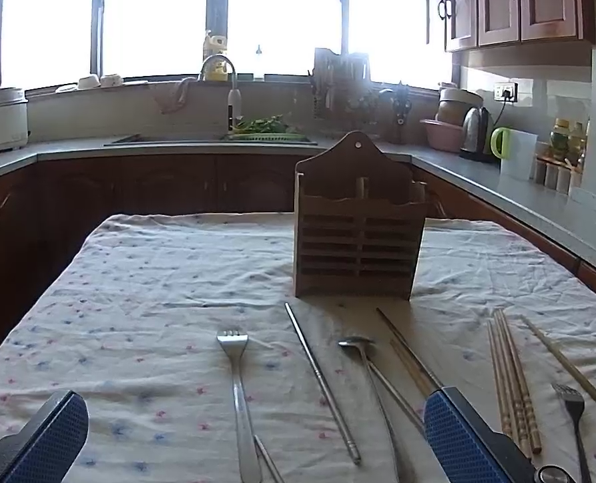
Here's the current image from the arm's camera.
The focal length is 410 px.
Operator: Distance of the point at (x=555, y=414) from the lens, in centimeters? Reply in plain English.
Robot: The depth of the point at (x=555, y=414) is 28.6 centimeters.
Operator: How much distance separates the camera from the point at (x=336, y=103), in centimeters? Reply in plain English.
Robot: In this image, the depth of the point at (x=336, y=103) is roughly 174.8 centimeters.
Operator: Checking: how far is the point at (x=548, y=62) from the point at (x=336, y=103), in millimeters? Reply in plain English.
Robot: As the crow flies, the point at (x=548, y=62) to the point at (x=336, y=103) is 942 millimeters.
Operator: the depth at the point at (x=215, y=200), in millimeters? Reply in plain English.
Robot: From the lens, the point at (x=215, y=200) is about 1474 millimeters away.
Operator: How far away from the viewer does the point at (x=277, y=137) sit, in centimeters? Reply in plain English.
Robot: The distance between the lens and the point at (x=277, y=137) is 154.2 centimeters.
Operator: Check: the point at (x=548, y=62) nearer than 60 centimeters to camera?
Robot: no
